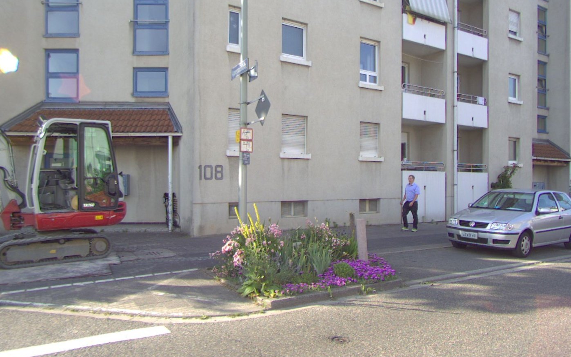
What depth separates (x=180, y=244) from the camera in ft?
29.2

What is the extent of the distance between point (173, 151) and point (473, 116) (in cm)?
1265

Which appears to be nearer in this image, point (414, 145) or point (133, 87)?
point (133, 87)

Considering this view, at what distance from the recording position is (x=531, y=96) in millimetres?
21990

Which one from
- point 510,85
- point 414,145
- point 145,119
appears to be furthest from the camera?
point 510,85

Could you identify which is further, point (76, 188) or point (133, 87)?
point (133, 87)

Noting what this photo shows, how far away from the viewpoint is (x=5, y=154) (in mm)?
6983

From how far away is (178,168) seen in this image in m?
11.1

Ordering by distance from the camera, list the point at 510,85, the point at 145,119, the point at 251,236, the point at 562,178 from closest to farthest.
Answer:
1. the point at 251,236
2. the point at 145,119
3. the point at 510,85
4. the point at 562,178

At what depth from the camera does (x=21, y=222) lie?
278 inches

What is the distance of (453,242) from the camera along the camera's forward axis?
32.6ft

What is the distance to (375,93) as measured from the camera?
14.1 metres

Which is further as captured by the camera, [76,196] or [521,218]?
[521,218]

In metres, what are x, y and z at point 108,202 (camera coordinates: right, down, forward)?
(-3.32, 0.44, 7.33)

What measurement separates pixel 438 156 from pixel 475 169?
219cm

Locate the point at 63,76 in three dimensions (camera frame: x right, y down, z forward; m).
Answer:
(-6.88, -3.02, 11.97)

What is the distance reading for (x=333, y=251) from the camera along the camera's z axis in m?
7.10

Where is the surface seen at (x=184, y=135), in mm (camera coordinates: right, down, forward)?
(-2761, -1124, 10773)

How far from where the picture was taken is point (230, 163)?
10995 millimetres

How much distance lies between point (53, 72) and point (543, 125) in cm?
2328

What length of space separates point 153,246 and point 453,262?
6.16 m

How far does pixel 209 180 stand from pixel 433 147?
10041 millimetres

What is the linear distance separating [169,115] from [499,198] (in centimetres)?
928
